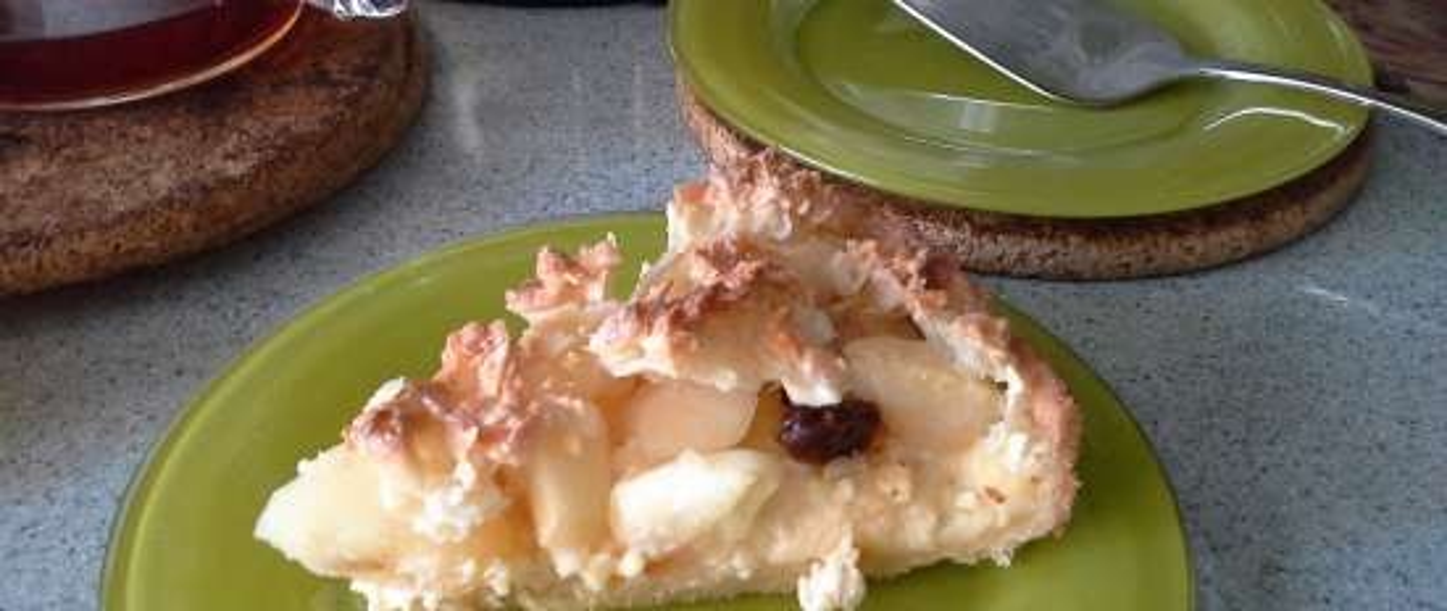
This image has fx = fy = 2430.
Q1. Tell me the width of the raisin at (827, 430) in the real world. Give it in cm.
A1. Just about 0.9 centimetres.

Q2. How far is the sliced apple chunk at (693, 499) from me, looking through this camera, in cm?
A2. 41.8 centimetres from the camera.

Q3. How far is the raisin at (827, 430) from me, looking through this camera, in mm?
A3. About 423 millimetres from the camera.

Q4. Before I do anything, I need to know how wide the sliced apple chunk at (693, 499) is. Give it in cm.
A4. Approximately 1.4 centimetres.

